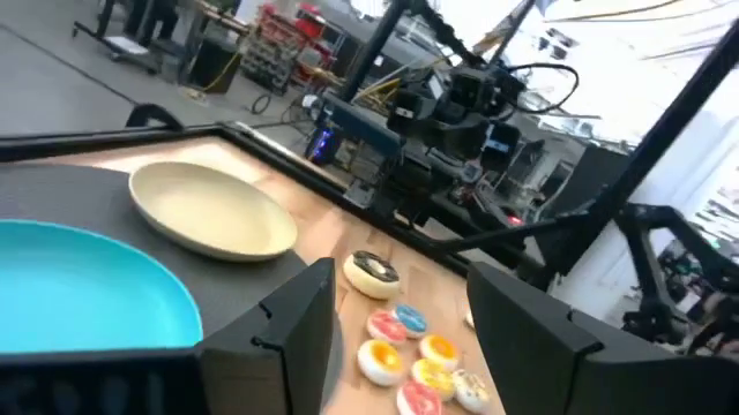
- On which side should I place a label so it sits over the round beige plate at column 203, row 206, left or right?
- Left
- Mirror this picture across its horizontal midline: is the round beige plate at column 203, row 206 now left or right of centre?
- Left
